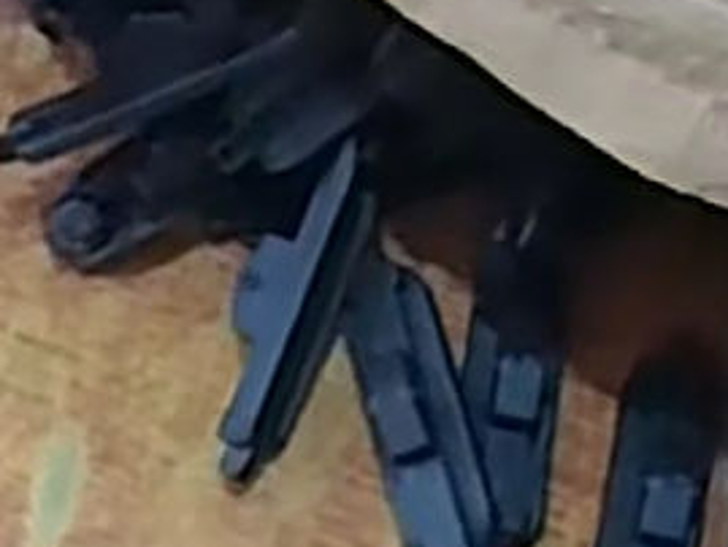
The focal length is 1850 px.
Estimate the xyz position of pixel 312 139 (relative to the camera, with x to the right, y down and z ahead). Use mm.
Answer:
(-10, -25, 347)

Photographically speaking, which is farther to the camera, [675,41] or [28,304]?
[28,304]

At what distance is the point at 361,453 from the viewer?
350mm

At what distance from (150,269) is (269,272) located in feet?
0.100

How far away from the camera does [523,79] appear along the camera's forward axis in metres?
0.300

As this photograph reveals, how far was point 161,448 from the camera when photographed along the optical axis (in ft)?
1.140

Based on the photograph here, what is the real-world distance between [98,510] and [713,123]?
13.4 centimetres

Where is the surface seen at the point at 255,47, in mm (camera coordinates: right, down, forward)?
(-20, -41, 340)

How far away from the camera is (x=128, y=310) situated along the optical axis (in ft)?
1.185

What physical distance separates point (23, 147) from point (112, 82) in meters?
0.021

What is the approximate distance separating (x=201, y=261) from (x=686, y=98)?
12.0cm

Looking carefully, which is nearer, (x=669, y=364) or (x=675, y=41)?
(x=675, y=41)

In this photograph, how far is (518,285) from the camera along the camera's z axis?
34.8 cm

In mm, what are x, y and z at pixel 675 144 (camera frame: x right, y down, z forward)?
(47, -19, 287)

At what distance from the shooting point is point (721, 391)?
1.196 ft

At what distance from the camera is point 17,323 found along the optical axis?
356 mm

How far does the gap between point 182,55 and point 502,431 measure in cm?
9.1

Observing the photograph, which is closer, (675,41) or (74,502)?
(675,41)

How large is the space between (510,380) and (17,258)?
100mm

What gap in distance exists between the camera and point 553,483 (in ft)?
1.160

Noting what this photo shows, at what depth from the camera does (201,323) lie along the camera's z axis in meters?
0.362
